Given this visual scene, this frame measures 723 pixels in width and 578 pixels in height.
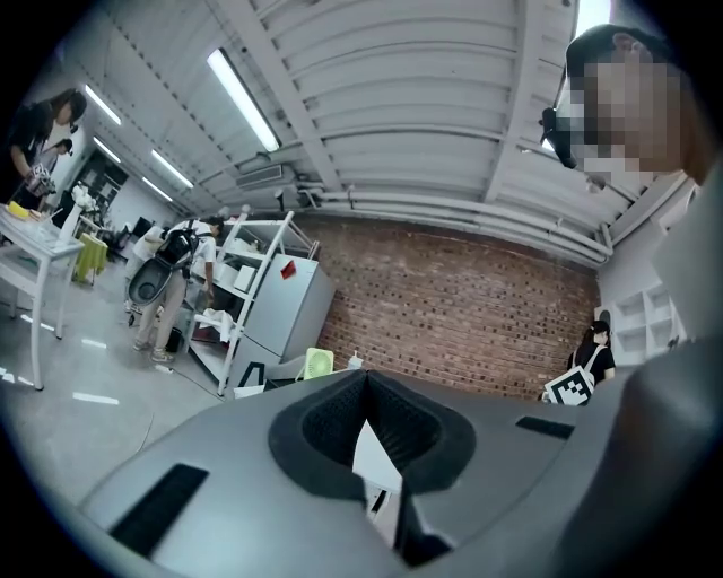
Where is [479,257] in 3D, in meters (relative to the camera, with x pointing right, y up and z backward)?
(1.318, 0.343, -1.740)

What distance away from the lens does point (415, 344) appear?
1610 millimetres

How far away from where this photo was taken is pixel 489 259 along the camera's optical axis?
5.591 ft

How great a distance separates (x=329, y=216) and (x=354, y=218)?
42.4cm

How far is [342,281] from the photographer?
2.024 m

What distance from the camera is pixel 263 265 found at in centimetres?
151.1

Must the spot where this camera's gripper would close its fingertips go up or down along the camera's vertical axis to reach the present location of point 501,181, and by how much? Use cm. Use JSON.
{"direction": "up", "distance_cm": 109.6}

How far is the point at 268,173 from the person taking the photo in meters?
1.980

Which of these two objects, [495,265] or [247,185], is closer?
[495,265]

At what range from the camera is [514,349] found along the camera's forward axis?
134.5cm

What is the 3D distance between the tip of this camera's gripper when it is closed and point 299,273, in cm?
145.3

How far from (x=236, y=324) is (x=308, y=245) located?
4.144 feet

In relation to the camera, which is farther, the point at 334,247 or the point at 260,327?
the point at 334,247

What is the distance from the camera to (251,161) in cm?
210.5

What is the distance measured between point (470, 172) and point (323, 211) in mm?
2044

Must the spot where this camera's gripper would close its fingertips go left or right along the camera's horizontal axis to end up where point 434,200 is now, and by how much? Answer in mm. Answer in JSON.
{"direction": "right", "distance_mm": 717}

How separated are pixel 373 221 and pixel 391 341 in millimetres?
1557

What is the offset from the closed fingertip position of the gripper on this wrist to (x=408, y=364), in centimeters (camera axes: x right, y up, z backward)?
(41.7, -69.7, -145.4)

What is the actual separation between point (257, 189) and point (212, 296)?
1.868m

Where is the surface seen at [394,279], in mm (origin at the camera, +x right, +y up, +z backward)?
(334, 93, -1888)

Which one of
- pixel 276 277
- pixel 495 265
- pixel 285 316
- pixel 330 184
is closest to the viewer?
pixel 285 316

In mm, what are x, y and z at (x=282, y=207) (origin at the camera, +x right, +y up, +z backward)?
(-1179, 1163, -2189)

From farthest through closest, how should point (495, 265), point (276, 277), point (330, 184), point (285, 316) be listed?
point (330, 184) > point (495, 265) > point (276, 277) > point (285, 316)

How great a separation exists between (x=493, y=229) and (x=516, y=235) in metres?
0.309

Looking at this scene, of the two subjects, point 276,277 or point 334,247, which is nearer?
point 276,277

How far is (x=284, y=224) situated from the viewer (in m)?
1.637

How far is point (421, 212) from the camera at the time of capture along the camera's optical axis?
71.09 inches
